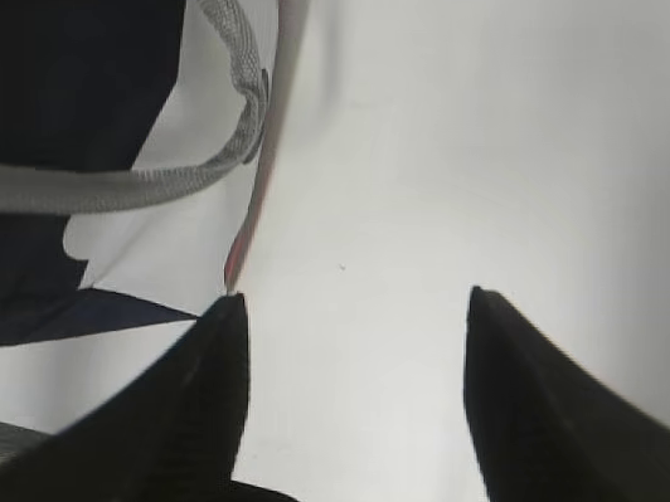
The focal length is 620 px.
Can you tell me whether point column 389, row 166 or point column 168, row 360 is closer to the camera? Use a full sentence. In the comparison between point column 389, row 166 and point column 168, row 360, the closer to the camera is point column 168, row 360.
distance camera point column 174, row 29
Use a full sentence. In this image, the depth of point column 174, row 29 is roughly 27.4cm.
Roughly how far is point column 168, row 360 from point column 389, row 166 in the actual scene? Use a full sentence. From point column 168, row 360 to point column 389, row 166 it is 30.0cm.
